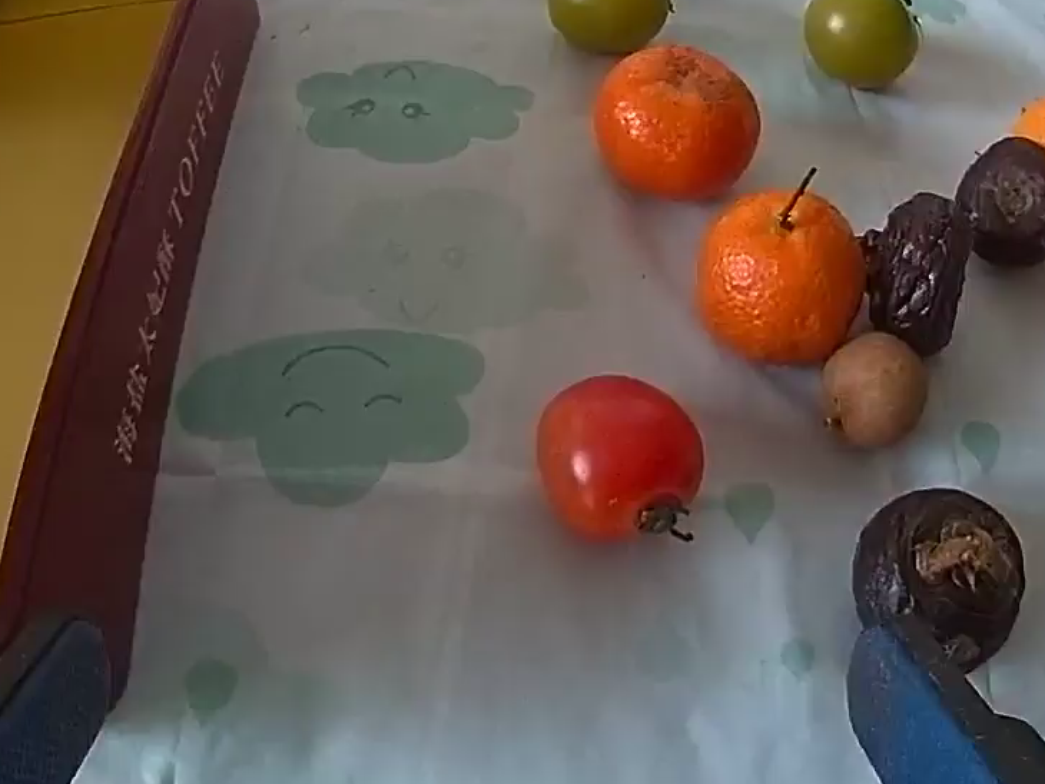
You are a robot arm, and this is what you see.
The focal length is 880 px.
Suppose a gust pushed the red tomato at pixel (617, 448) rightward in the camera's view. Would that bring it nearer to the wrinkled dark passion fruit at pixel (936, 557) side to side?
yes
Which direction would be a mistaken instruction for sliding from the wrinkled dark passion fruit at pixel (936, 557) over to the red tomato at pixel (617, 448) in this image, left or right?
right
